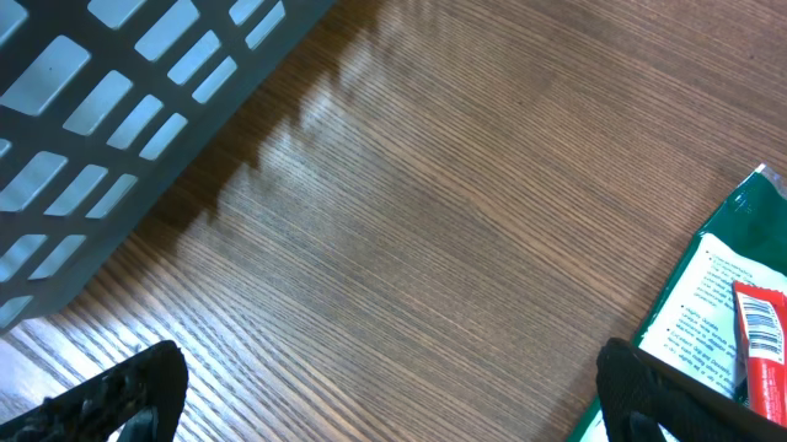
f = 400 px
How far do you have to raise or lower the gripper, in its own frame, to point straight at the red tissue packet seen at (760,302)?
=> The up/down offset of the red tissue packet seen at (760,302) from the tool axis, in the end effector's frame, is 0.053 m down.
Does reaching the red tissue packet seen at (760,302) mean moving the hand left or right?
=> It's right for the red tissue packet seen at (760,302).
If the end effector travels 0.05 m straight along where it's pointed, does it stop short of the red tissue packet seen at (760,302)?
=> yep
